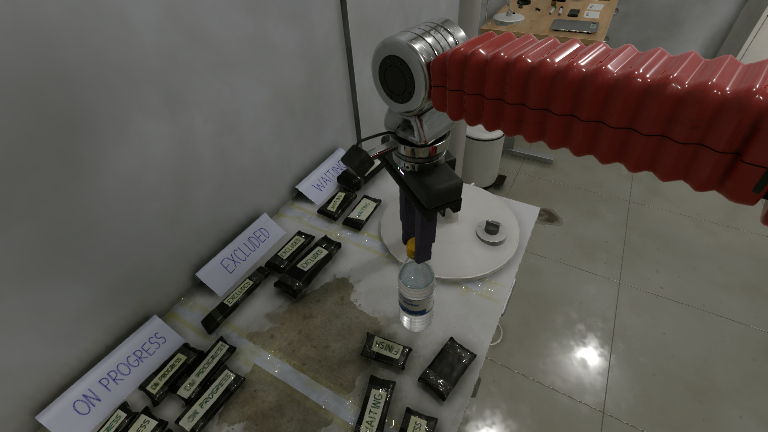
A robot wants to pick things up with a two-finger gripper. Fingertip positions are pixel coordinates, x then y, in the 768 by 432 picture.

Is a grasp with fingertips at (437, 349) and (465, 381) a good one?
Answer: Yes

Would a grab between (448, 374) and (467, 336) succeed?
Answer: No

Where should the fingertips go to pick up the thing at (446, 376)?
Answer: [[430, 356], [466, 384]]

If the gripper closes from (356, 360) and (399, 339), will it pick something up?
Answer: No

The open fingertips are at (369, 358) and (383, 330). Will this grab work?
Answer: No

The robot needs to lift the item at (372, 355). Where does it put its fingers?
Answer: [[372, 367], [389, 337]]

